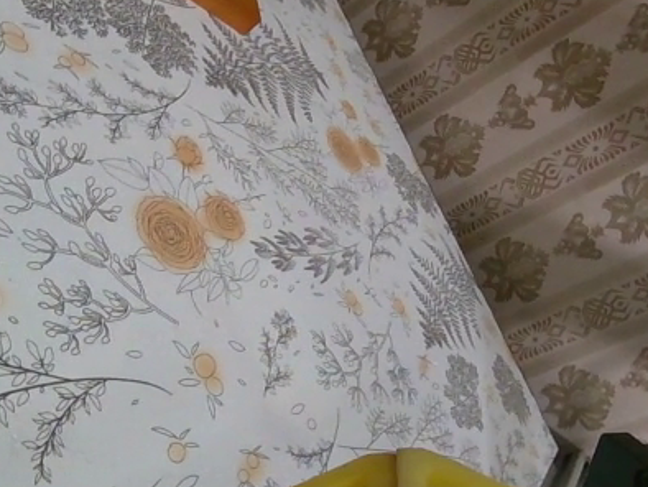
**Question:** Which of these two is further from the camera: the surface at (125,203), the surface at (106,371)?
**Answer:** The surface at (125,203)

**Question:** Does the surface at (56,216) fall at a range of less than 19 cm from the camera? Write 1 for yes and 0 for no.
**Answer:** 0

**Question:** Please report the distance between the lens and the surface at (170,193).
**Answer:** ~32.0 cm

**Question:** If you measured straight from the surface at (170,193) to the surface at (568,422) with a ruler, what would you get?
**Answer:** ~47.3 cm

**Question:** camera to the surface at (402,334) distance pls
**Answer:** ~43.5 cm

